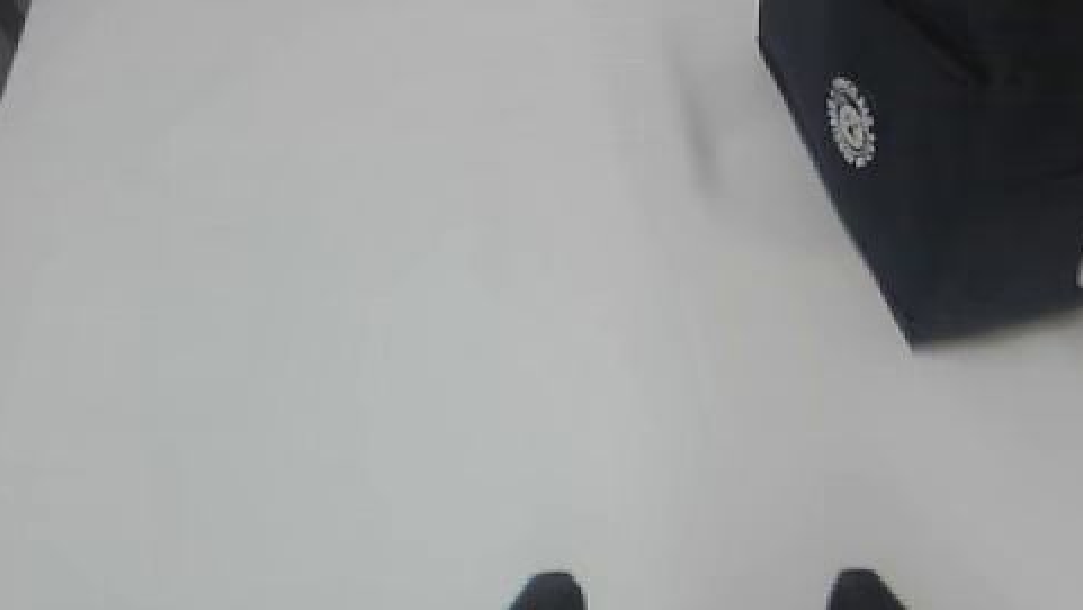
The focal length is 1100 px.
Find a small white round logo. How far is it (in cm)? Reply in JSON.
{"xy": [852, 124], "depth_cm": 40.6}
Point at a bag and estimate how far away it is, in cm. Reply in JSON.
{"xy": [1007, 41], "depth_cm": 32.3}
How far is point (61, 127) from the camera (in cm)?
58.8
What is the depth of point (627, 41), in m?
0.571
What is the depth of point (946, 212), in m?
0.371
